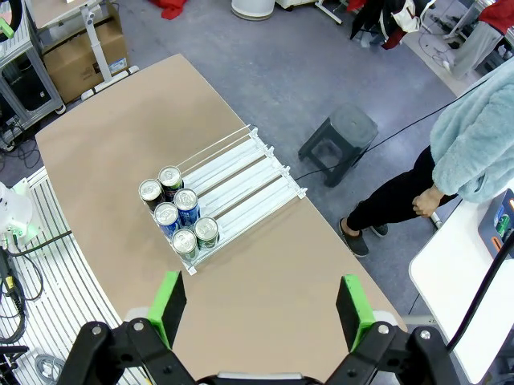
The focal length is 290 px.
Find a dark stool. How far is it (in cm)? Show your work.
Position in the image: (348, 127)
Edge pixels: (320, 127), (357, 160)
Size in the image = sqrt((357 - 320)^2 + (160 - 127)^2) = 50 px
True size: about 28.4 cm
Depth = focal length * true size / size in the image = 290 * 28.4 / 50 = 164.7 cm
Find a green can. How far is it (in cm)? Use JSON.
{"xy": [503, 222], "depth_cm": 87.9}
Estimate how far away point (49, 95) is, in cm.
152.9
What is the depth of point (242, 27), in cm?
224.7
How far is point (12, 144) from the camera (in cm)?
151.7
